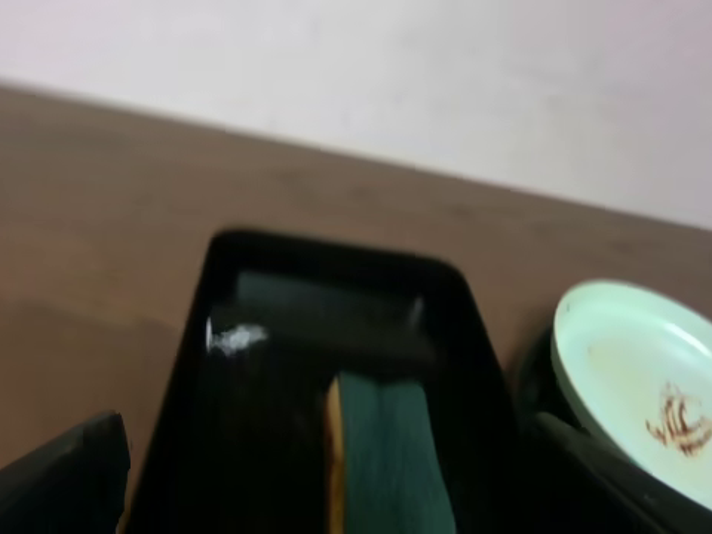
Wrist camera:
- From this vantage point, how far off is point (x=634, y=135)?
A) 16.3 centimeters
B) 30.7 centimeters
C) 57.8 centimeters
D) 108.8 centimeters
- C) 57.8 centimeters
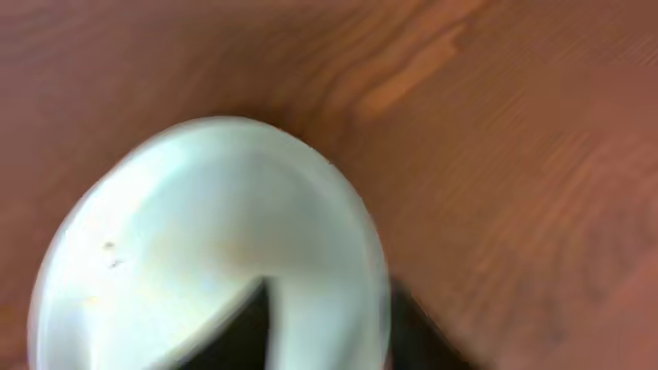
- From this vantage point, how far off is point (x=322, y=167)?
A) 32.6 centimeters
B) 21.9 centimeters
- B) 21.9 centimeters
